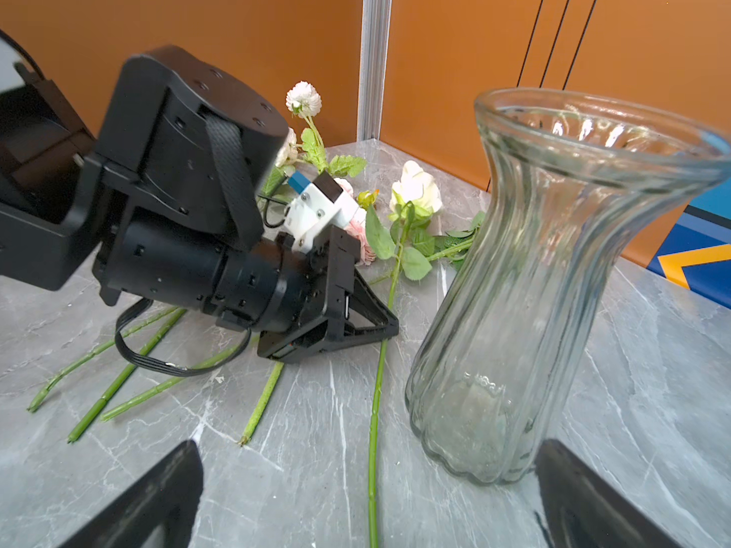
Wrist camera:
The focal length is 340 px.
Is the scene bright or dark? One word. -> Bright
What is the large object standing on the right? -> It is a clear glass vase.
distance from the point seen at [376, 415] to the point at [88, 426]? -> approximately 20.7 centimeters
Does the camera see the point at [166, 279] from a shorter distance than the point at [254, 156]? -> no
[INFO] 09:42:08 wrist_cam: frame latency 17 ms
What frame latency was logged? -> 17 ms
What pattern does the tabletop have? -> Marble-like pale veins on grey
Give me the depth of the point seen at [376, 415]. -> approximately 26.6 centimeters
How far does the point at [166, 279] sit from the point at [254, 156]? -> approximately 8.0 centimeters
